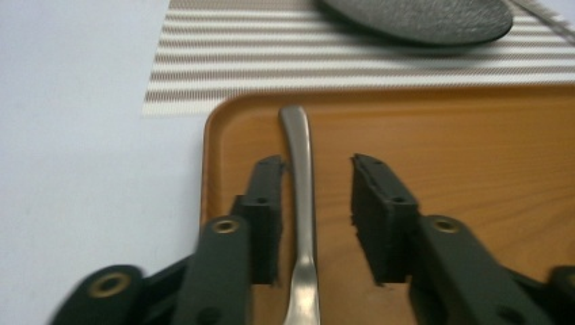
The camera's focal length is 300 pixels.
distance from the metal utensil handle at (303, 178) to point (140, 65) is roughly 6 inches
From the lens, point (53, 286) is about 5 inches away.
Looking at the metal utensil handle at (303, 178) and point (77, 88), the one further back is point (77, 88).
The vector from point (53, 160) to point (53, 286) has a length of 3 inches.
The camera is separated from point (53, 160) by 6 inches.
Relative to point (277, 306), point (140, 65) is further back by 4 inches.
